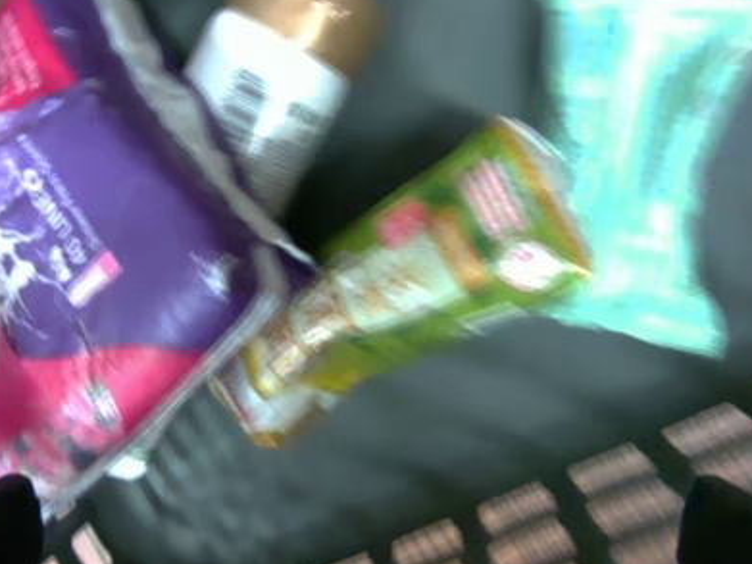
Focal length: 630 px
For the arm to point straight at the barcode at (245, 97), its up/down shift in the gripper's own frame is 4.0 centimetres up.
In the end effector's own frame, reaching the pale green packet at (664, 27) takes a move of 9.9 centimetres right, 6.1 centimetres up and 14.0 centimetres forward.
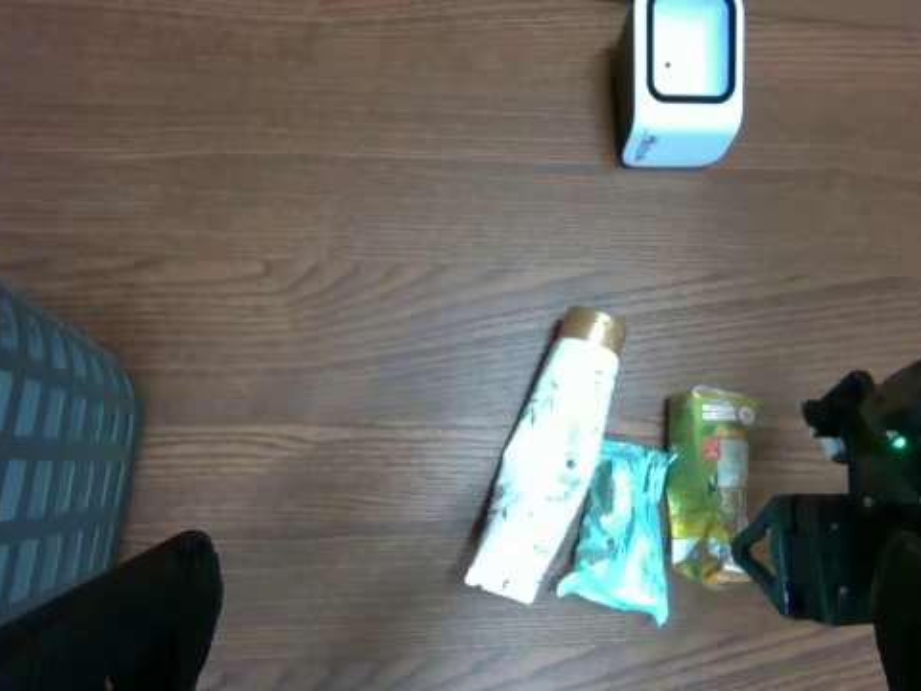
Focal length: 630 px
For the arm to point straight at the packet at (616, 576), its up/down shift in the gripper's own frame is 25.6 centimetres down.
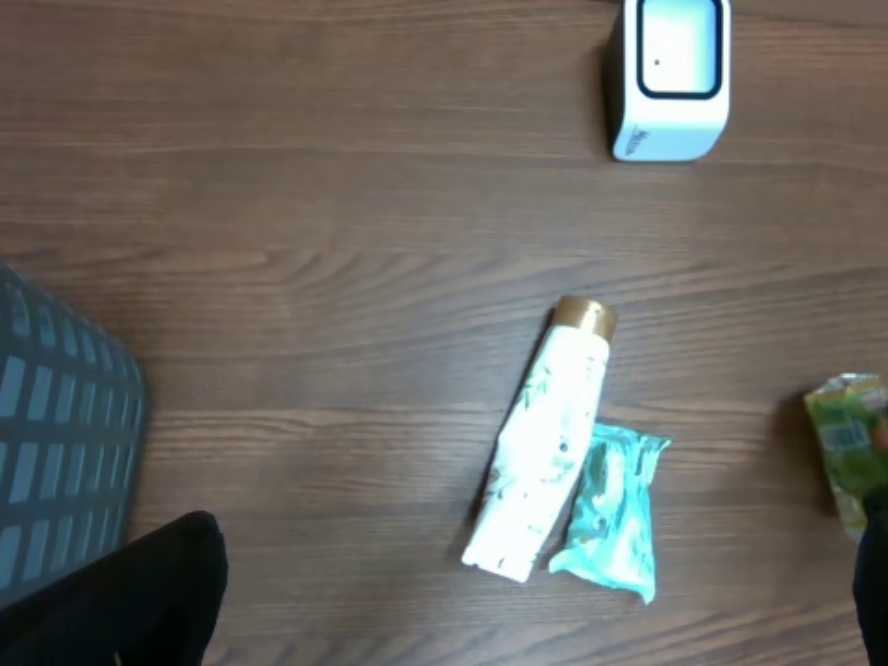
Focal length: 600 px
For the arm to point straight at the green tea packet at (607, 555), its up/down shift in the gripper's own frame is 25.6 centimetres down.
